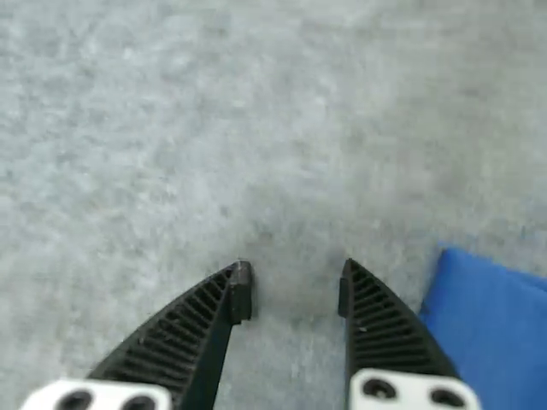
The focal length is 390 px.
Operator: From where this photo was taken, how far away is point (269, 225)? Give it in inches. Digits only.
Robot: 4.7
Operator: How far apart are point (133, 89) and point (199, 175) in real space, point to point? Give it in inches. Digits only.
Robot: 1.2
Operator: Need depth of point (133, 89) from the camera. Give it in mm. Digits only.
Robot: 111
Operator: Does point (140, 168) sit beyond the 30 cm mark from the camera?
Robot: No.
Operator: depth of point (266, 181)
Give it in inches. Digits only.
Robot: 4.6
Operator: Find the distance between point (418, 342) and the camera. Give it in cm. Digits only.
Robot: 8.8
